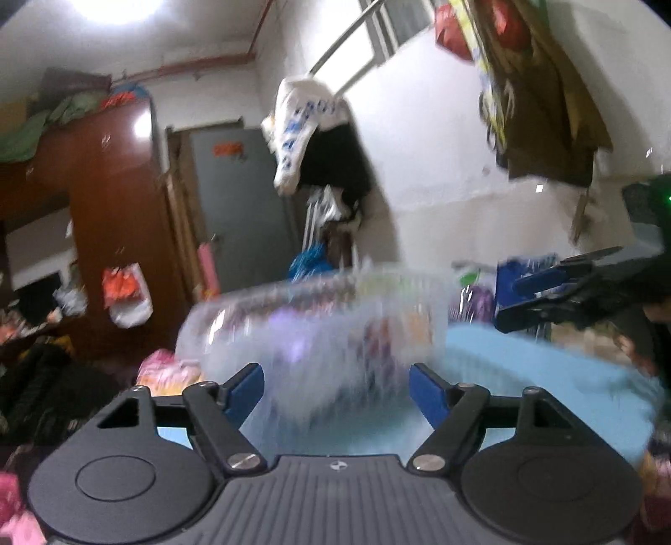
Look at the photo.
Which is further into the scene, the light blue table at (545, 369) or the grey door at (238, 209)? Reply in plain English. The grey door.
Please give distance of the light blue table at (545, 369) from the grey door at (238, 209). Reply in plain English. Around 267.7 cm.
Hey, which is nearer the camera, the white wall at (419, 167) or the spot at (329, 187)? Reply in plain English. That's the white wall at (419, 167).
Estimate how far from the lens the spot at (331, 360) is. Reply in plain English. Around 27.6 cm.
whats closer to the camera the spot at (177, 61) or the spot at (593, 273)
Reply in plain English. The spot at (593, 273), by the look of it.
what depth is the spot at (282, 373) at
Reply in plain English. Somewhere near 26.4 cm.
